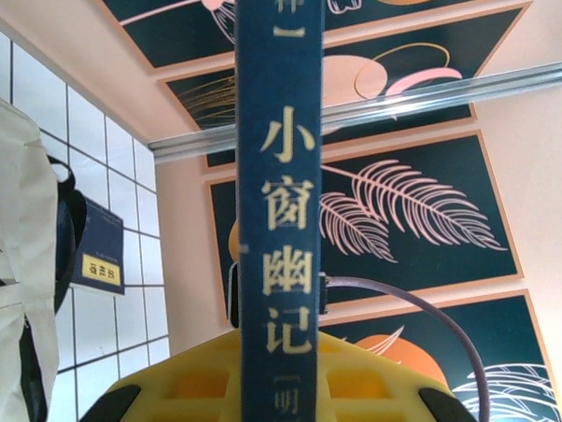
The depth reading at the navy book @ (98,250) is 21.0 in.
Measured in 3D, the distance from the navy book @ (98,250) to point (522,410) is 32.9 in.
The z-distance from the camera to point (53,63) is 20.2 in.
